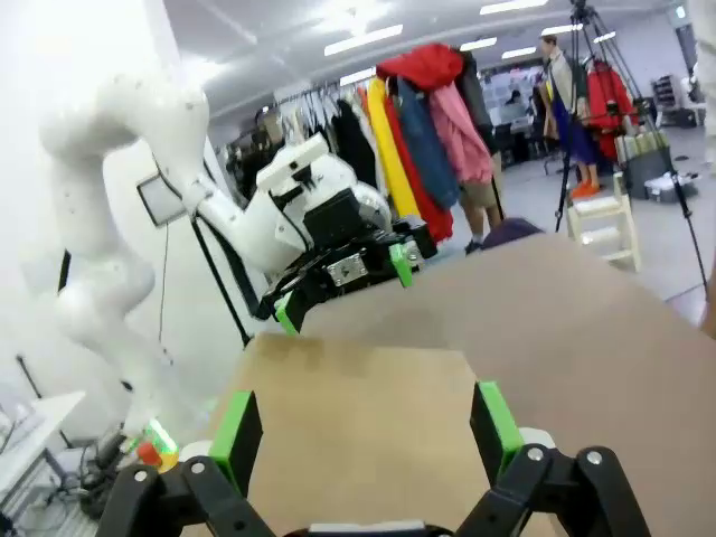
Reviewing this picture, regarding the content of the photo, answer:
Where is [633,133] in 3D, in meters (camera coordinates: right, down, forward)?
(2.734, -1.417, 3.183)

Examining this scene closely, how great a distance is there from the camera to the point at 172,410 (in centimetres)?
69.3

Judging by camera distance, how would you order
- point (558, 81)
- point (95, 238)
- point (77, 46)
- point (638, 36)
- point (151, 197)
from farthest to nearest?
point (638, 36), point (558, 81), point (77, 46), point (151, 197), point (95, 238)

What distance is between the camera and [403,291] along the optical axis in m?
0.754

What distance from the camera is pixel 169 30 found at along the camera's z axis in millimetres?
1587

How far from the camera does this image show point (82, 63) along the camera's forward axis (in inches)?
52.18

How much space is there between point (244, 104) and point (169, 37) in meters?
3.986

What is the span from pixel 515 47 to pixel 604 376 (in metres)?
6.055

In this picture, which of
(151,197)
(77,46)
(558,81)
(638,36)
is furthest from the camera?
(638,36)

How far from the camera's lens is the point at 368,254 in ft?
1.108

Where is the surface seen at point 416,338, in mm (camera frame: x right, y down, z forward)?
(84, 89, 572)

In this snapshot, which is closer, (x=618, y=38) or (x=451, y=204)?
(x=451, y=204)

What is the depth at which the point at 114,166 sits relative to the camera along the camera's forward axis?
151.5 centimetres

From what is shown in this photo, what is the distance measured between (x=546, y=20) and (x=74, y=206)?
5998mm

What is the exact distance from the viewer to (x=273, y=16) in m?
3.001

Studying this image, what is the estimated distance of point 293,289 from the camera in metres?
0.322

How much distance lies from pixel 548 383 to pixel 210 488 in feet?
1.250

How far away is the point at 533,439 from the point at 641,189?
4.077 metres

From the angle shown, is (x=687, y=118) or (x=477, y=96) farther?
(x=687, y=118)

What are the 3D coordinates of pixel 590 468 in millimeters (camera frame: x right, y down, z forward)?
(58, 48, 82)

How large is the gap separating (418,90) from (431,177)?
0.404 meters

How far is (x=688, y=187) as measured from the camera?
260.6 cm

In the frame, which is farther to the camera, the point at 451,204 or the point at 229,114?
the point at 229,114
